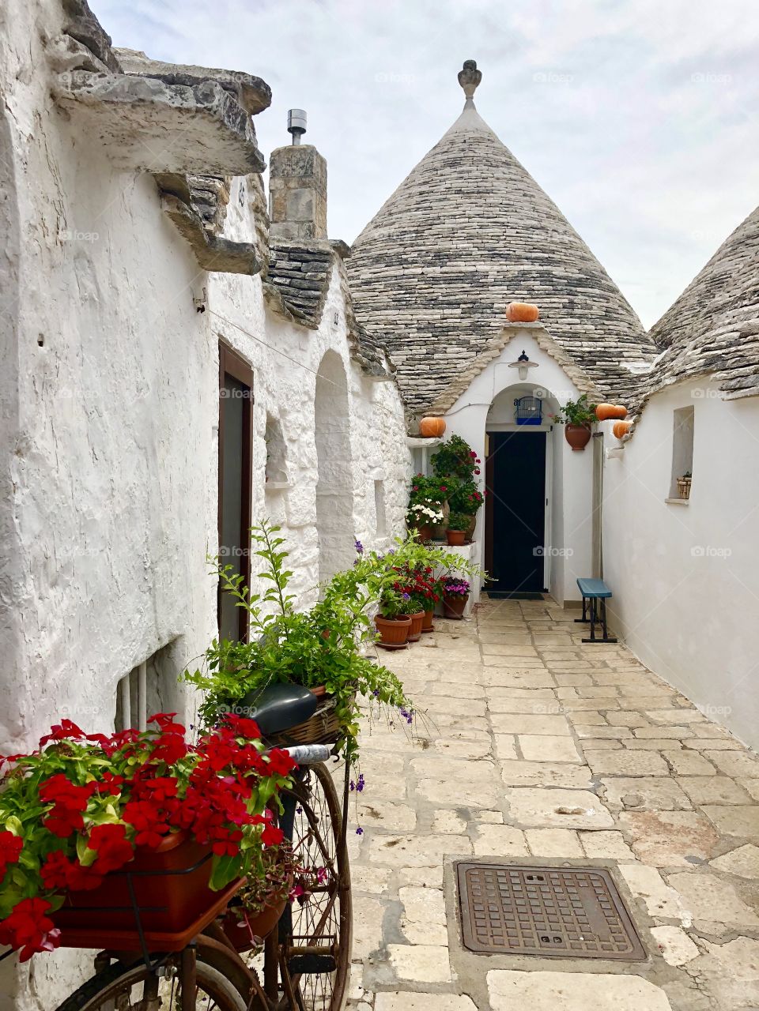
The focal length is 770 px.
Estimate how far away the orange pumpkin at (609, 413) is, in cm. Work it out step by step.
Endpoints: (594, 412), (627, 411)
Real size ≈ 40.1 cm
Apparent size = √((627 − 594)² + (412 − 411)²) = 33 px
Distance = focal length × real size / apparent size = 770 × 40.1 / 33 = 935.7 cm
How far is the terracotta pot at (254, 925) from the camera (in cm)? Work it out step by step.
Endpoints: (222, 922), (287, 903)
Real size ≈ 16.4 cm
Apparent size = √((287 − 222)² + (922 − 903)²) = 68 px
Distance = focal length × real size / apparent size = 770 × 16.4 / 68 = 185.7 cm
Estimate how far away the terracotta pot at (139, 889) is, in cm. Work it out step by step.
Endpoints: (60, 946), (209, 852)
Real size ≈ 30.9 cm
Apparent size = √((209 − 60)² + (946 − 852)²) = 176 px
Distance = focal length × real size / apparent size = 770 × 30.9 / 176 = 135.2 cm
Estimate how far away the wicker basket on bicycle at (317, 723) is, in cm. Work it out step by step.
Endpoints: (274, 745), (331, 695)
Real size ≈ 22.6 cm
Apparent size = √((331 − 274)² + (745 − 695)²) = 76 px
Distance = focal length × real size / apparent size = 770 × 22.6 / 76 = 229.0 cm
